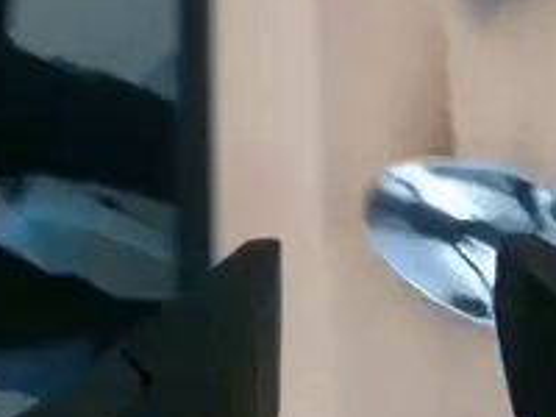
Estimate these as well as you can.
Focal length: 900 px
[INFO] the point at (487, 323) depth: 245mm
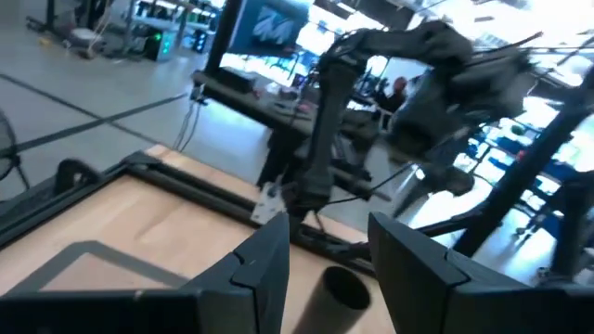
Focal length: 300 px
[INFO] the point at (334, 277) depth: 439mm
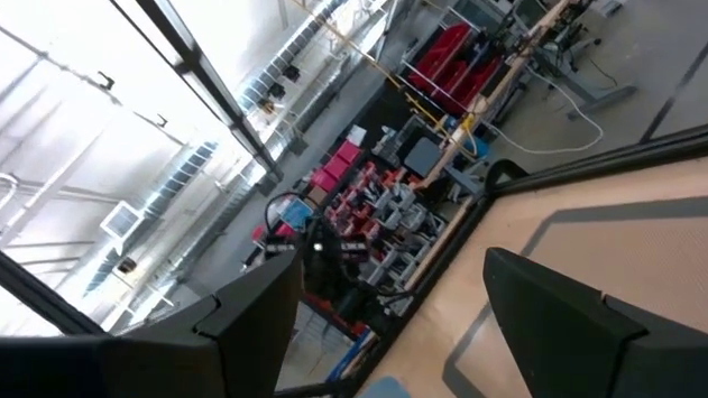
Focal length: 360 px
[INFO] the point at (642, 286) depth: 317mm
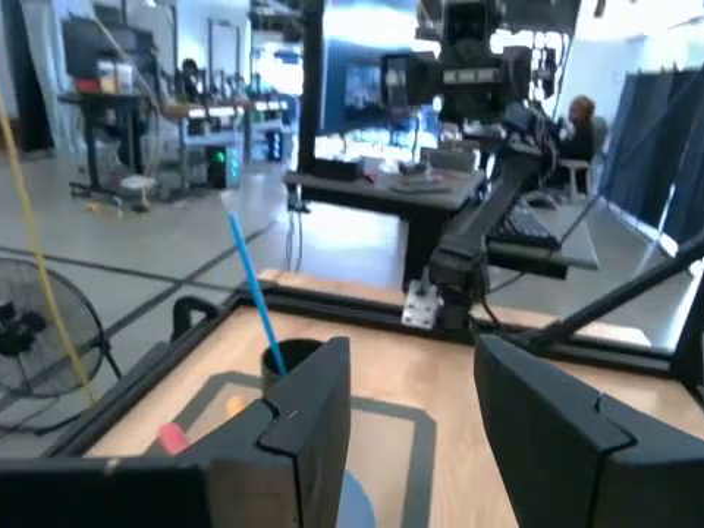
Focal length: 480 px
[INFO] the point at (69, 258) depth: 3185mm
